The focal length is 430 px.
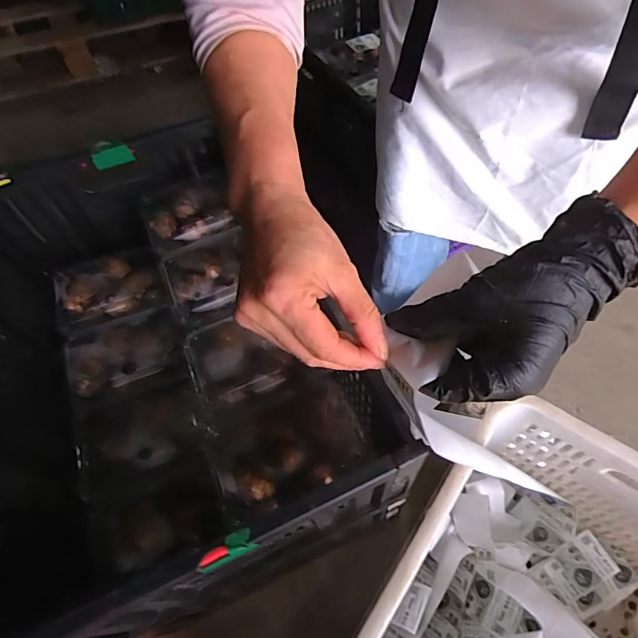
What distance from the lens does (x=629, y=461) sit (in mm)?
475

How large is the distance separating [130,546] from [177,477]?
8.3cm

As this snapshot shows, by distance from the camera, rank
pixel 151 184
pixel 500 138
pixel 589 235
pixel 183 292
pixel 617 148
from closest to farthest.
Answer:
pixel 589 235 < pixel 617 148 < pixel 500 138 < pixel 183 292 < pixel 151 184

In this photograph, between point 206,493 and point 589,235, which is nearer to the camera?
point 589,235

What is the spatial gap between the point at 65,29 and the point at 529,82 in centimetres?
150.4

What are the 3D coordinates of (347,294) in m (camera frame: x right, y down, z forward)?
(0.017, -0.014, 0.250)

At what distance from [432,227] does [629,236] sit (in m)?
0.355

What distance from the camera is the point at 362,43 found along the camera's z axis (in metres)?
1.022

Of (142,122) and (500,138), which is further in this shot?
(142,122)

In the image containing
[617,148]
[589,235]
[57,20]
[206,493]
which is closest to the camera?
[589,235]

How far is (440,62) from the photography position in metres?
0.415

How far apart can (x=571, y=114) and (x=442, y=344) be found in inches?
11.58

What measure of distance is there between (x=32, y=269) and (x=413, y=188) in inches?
22.90

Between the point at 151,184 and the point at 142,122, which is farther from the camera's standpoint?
the point at 142,122

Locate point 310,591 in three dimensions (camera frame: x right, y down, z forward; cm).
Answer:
(-1.1, 45.3, 72.3)

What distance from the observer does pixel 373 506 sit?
515 millimetres

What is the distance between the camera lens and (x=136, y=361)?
2.063 feet

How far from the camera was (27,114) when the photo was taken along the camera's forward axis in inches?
51.81

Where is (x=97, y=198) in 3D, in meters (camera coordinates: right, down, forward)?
(-0.331, -0.181, 0.680)

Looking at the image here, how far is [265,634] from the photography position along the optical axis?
2.283ft

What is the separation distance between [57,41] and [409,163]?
141.8 centimetres

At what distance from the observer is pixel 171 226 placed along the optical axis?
68.8cm

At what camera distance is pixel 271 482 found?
0.464 meters
